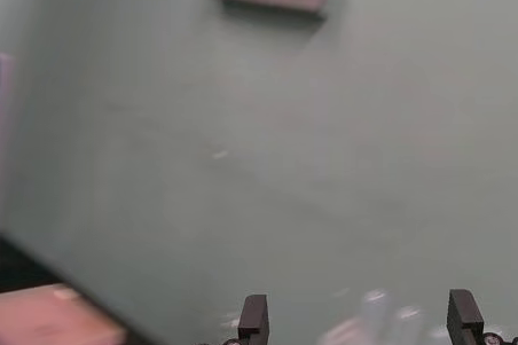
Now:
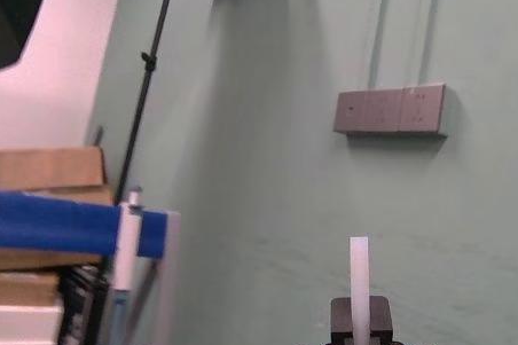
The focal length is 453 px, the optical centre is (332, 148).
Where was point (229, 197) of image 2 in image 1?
[74, 54]
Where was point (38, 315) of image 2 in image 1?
out of view
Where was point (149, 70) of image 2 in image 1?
out of view
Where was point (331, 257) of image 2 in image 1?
[193, 128]
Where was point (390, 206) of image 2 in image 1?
[260, 82]
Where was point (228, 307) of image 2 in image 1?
[70, 174]
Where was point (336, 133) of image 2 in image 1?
out of view
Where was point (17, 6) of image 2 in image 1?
out of view
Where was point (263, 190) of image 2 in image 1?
[117, 51]
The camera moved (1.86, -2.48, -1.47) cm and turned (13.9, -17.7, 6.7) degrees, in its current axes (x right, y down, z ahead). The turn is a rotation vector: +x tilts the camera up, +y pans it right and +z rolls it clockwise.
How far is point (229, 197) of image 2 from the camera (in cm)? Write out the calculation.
Match in image 1: (74, 54)
Lens distortion: small
Without the rotation = (74, 54) rotated by (-13.9, 17.7, -6.7) degrees = (236, 189)
Shift in y = 189 - 197 = -8 px, too small to triangulate
Depth ≈ 126.6 cm
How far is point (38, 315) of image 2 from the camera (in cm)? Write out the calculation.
Match in image 1: out of view, so can't triangulate
Depth ≈ 148.0 cm
